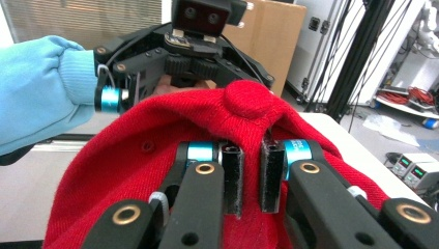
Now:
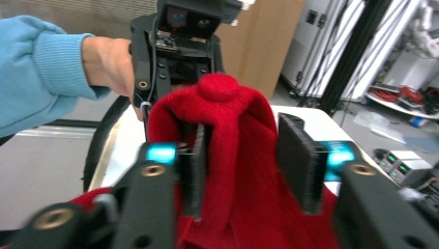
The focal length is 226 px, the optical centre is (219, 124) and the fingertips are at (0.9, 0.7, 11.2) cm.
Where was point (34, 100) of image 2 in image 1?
[58, 109]
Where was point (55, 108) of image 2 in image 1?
[75, 116]
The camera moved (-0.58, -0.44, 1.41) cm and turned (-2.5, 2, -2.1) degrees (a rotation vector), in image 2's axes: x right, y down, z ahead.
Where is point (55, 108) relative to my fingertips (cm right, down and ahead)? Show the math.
In image 1: (75, 116)
Lens distortion: small
Corrected for the turn = (75, 116) rotated by (2.5, -2, 2.1) degrees = (64, 100)
Shift in x = 64 − 55 = 9 px, too small to triangulate
Depth by eye ≈ 26.6 cm
Right of the camera ≈ -19.5 cm
Down from the camera ≈ -1.9 cm
From the fingertips = (right, down, depth) − fingertips = (-19.5, -1.9, 26.6) − (0.9, 0.7, 11.2) = (-20.4, -2.6, 15.4) cm
Between the fingers? no
